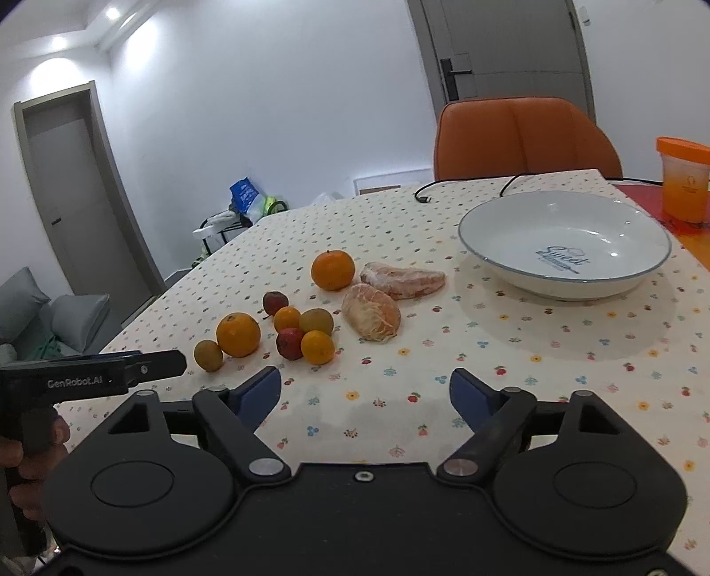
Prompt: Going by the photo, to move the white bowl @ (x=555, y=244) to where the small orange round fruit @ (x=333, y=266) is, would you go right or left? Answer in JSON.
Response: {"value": "left"}

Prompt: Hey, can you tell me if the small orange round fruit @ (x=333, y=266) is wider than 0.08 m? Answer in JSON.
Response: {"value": false}

